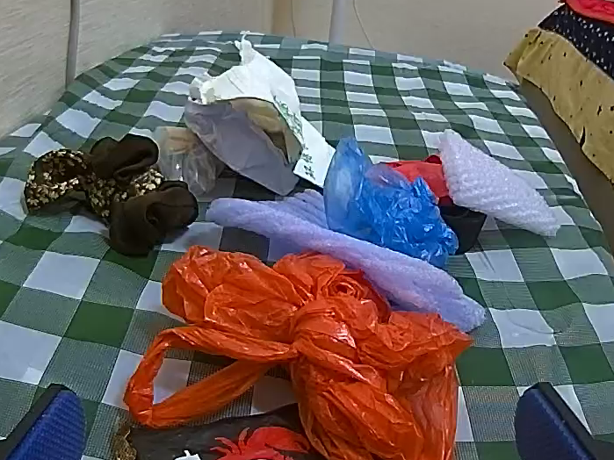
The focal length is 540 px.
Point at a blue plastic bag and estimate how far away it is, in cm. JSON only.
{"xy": [389, 207], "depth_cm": 28.1}
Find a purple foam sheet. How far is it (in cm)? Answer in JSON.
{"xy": [349, 253], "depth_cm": 23.8}
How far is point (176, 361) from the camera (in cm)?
22.6
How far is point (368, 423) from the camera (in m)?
0.18
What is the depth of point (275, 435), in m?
0.20
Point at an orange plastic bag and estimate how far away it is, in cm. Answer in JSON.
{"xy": [327, 355], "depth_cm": 19.9}
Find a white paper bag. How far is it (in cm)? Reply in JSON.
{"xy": [258, 119], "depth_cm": 32.1}
